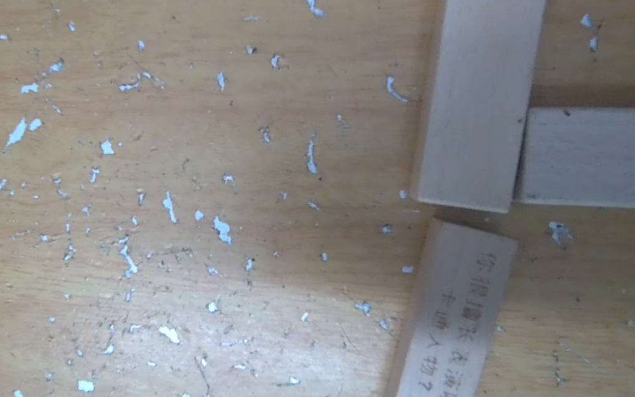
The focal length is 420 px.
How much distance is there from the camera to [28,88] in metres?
0.16

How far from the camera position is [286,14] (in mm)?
163

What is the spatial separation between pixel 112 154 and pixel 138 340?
0.08 meters

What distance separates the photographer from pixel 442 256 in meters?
0.16

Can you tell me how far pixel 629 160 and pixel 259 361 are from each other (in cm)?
13.9

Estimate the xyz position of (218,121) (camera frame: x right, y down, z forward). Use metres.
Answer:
(-0.041, -0.029, 0.165)

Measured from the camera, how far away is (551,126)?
0.15m

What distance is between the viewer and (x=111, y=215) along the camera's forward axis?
167 millimetres

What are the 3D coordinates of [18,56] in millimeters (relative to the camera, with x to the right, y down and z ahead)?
(-133, -60, 160)

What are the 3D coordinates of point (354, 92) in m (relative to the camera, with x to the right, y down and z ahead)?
(0.012, -0.037, 0.166)

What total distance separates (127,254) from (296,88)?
0.10 meters

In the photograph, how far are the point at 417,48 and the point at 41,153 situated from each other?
6.32 inches

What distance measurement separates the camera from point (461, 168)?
154mm

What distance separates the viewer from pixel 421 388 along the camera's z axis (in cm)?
16.0

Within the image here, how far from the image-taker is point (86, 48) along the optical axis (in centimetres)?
16.1

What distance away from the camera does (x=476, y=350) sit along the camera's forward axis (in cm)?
15.9

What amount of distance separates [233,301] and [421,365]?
7.2cm
